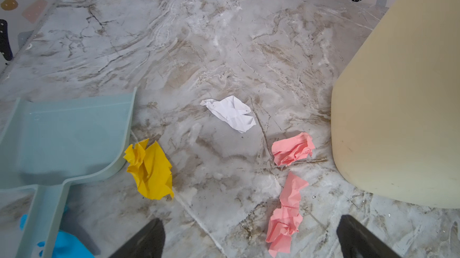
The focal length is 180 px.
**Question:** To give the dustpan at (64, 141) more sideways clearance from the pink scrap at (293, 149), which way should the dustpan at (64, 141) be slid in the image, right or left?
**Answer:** Left.

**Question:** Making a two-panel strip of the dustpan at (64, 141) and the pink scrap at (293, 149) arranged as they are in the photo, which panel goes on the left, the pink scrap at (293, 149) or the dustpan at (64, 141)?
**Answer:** The dustpan.

